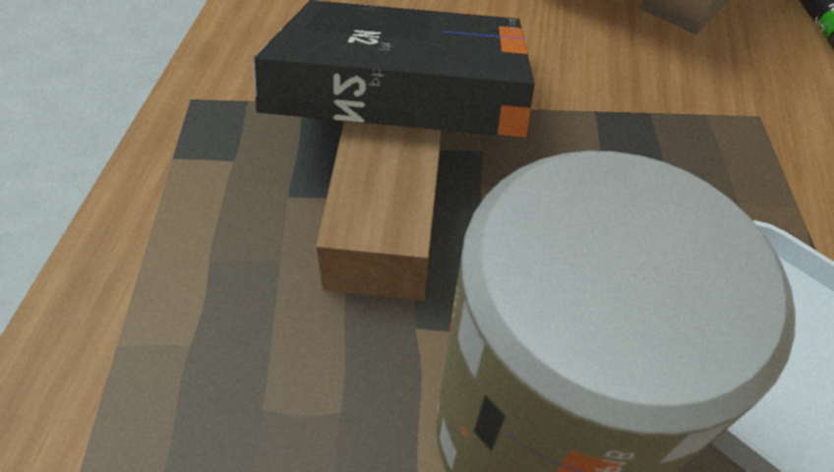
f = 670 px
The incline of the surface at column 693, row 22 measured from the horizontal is 90°.
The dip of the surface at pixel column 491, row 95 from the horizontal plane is 67°.
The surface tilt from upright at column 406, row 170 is 90°.
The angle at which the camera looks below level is 54°.
